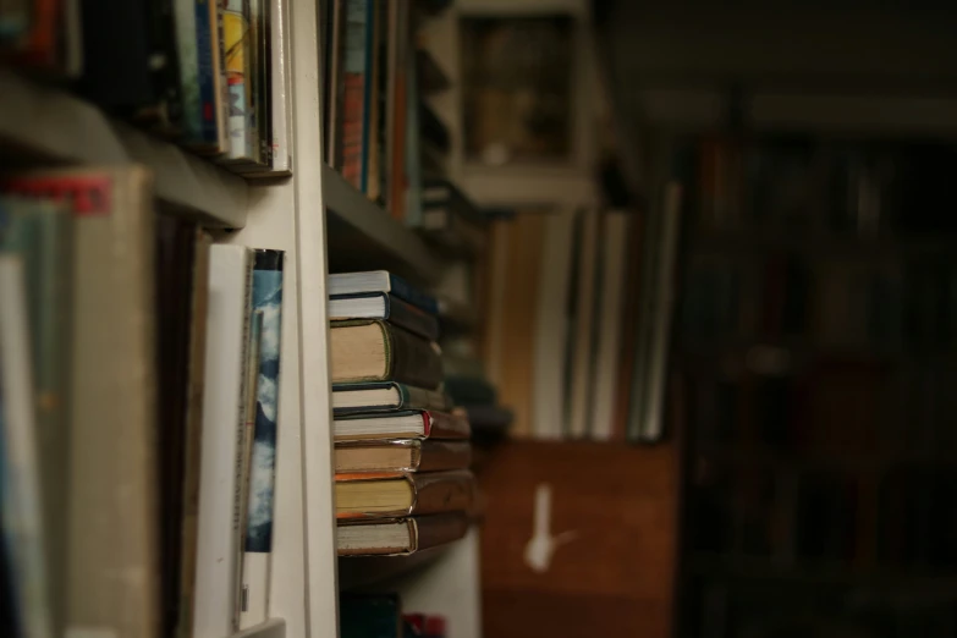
Query: What's the 3D distance the stack of books near x=392, y=422 to the framed picture near x=518, y=88? Answer in a sentence.
Result: I'd say 3 feet.
Query: Can you tell me whether the framed picture near x=518, y=88 or the white book near x=661, y=317 is closer to the camera? Answer in a sentence.
Result: That would be the white book.
Query: Roughly how long would you say the white book near x=661, y=317 is? Tell me briefly.
Result: 1 foot.
